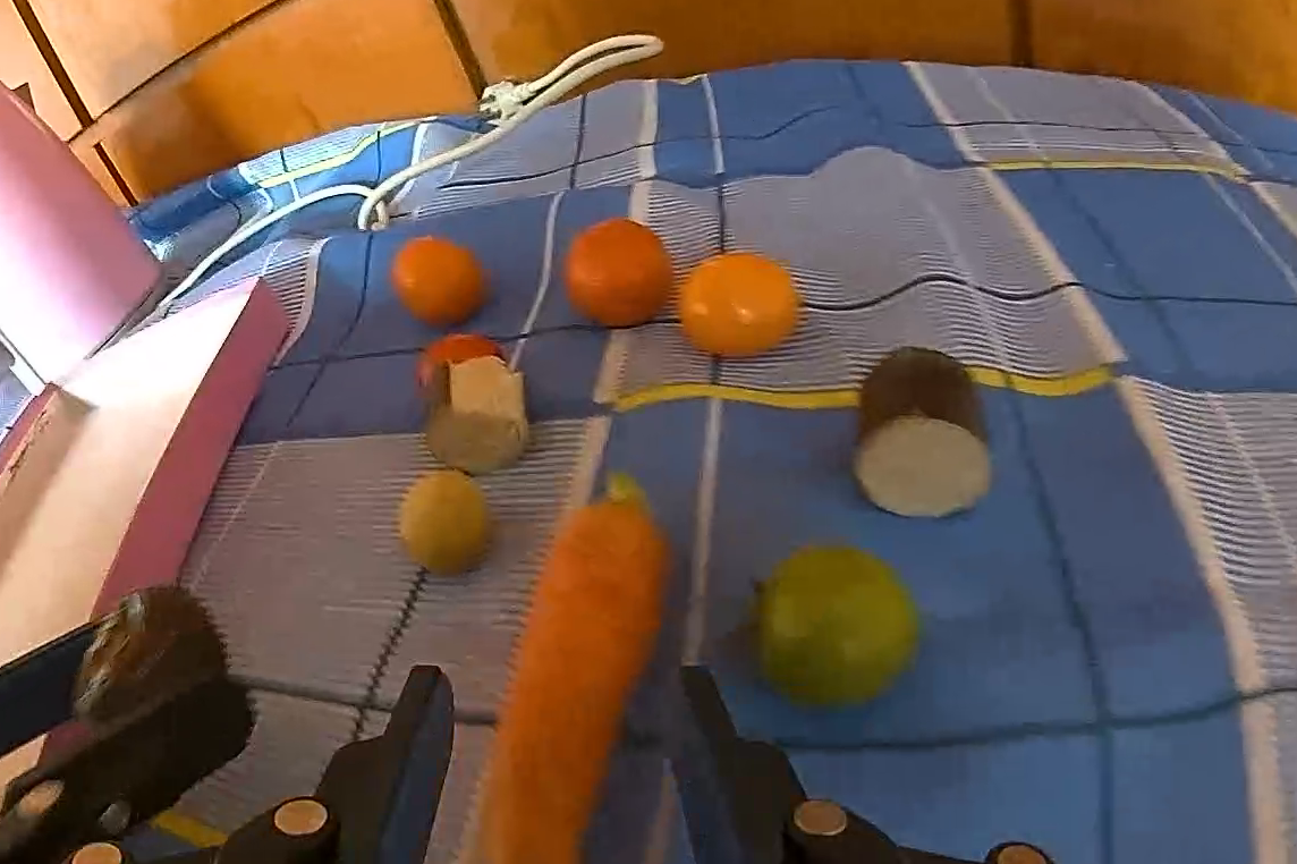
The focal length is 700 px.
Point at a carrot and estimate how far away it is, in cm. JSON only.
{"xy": [594, 615], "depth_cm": 14.1}
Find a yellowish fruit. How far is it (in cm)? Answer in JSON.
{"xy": [443, 522], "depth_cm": 18.4}
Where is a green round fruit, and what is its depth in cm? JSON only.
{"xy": [833, 615], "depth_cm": 12.2}
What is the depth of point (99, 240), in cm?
39.4
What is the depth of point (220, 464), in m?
0.26
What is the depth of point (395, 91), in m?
0.45
